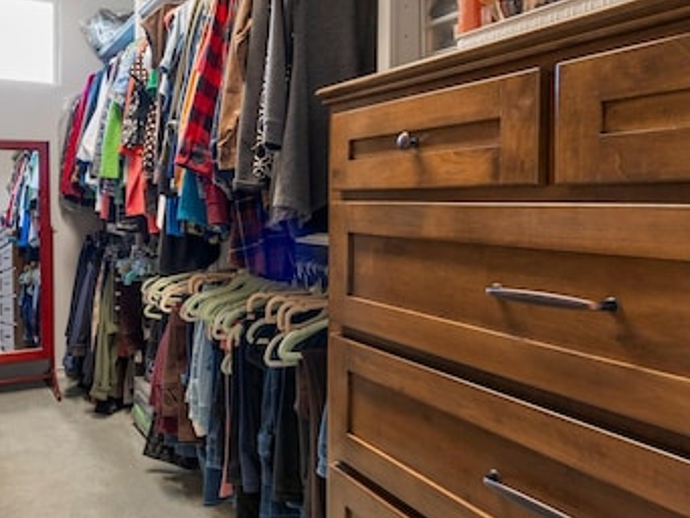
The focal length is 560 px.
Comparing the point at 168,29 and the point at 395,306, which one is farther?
the point at 168,29

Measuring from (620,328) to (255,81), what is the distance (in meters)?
1.00

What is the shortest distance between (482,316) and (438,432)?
19 centimetres

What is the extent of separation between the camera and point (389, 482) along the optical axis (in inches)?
37.3

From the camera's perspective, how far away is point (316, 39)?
1338 millimetres

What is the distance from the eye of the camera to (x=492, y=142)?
2.53ft

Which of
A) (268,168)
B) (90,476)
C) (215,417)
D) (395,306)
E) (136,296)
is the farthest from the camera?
(136,296)

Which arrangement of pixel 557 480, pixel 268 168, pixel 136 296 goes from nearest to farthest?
pixel 557 480 < pixel 268 168 < pixel 136 296

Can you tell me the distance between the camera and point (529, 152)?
2.37ft

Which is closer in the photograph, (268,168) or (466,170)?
(466,170)

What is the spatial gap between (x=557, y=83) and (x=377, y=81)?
309 mm

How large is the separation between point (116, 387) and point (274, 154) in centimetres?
204

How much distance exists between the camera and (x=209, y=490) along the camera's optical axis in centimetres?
181

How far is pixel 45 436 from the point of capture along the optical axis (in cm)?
248

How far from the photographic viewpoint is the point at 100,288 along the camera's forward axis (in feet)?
9.33

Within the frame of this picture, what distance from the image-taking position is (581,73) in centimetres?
67

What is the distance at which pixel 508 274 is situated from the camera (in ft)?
2.52

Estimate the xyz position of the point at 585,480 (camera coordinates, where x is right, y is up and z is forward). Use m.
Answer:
(0.25, -0.24, 0.72)

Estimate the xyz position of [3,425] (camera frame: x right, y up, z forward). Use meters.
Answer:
(-1.65, -0.81, 2.53)

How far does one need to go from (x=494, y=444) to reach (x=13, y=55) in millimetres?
3414

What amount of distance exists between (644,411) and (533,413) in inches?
4.8

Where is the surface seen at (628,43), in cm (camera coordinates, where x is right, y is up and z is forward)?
(29, 23, 65)

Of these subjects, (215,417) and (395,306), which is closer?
(395,306)
